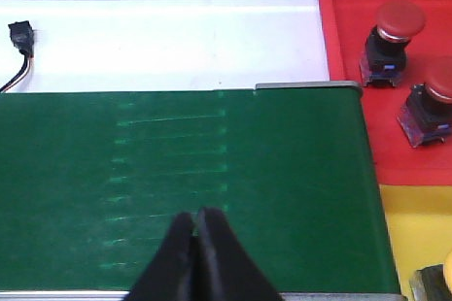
For the fingers to point straight at the red button @ x=399, y=17, how much horizontal and vertical travel is needed, in cm? Round it. right 16 / up 1
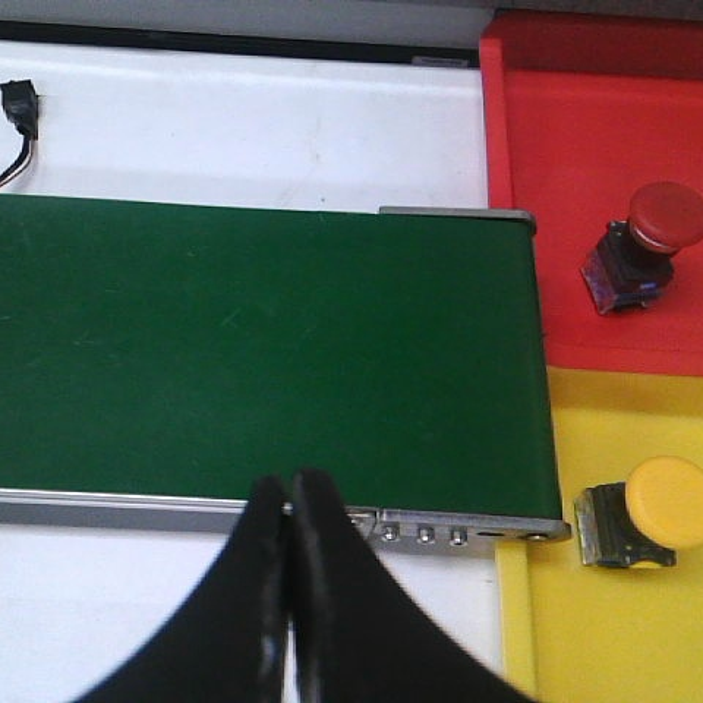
For the fingers to point straight at the red button @ x=668, y=216, how much horizontal and vertical travel is needed, in cm? Round it. right 18 / up 0
